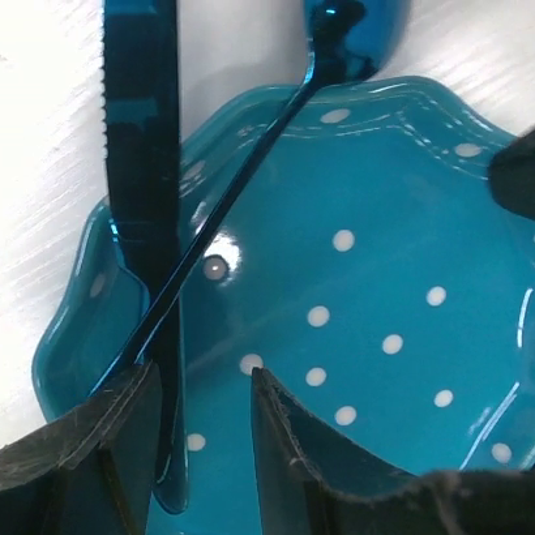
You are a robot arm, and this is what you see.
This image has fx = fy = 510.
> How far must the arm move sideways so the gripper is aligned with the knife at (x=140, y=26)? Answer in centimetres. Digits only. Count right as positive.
-1.6
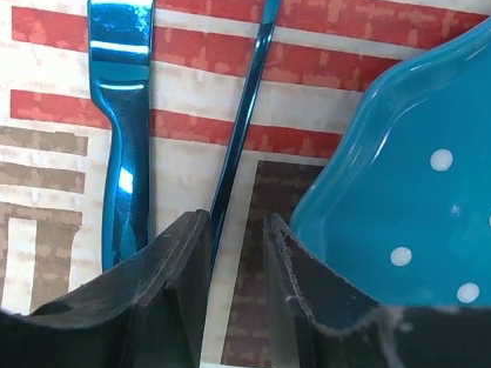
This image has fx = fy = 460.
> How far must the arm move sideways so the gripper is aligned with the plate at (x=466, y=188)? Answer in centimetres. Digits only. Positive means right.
+8.0
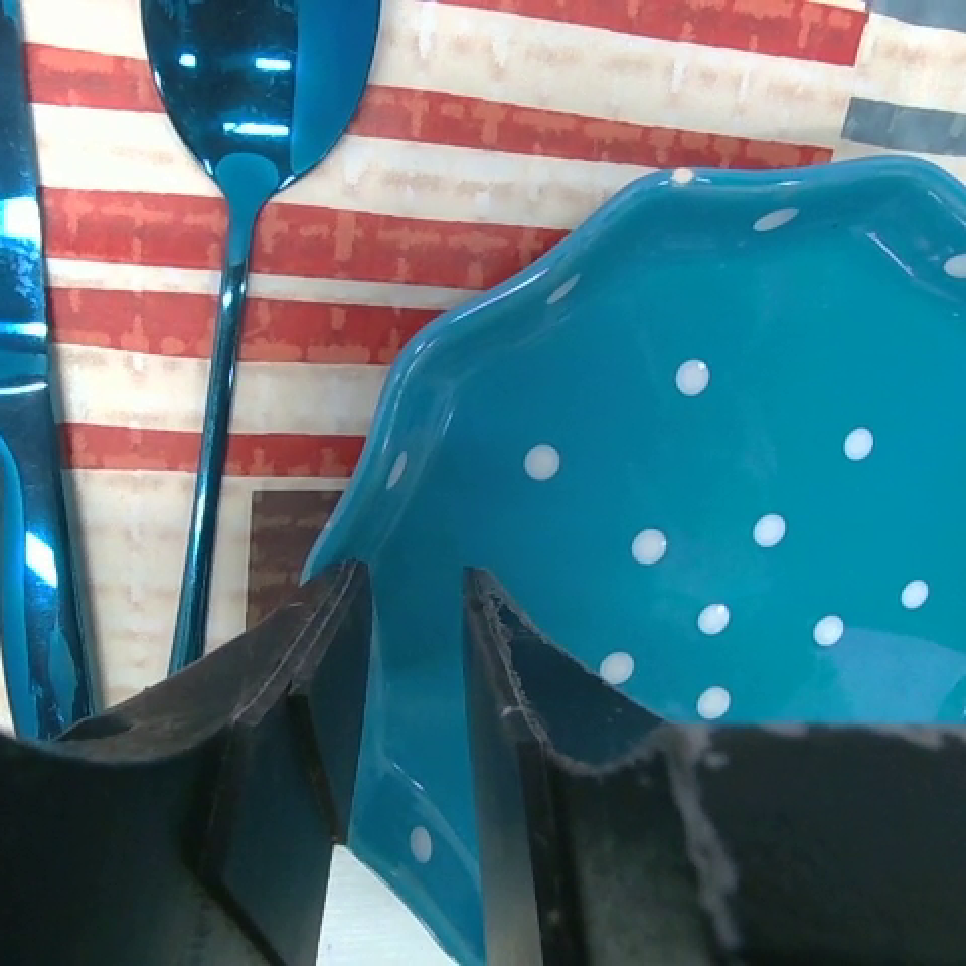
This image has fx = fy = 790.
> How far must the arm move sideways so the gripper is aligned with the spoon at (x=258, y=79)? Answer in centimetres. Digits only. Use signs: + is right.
-2.6
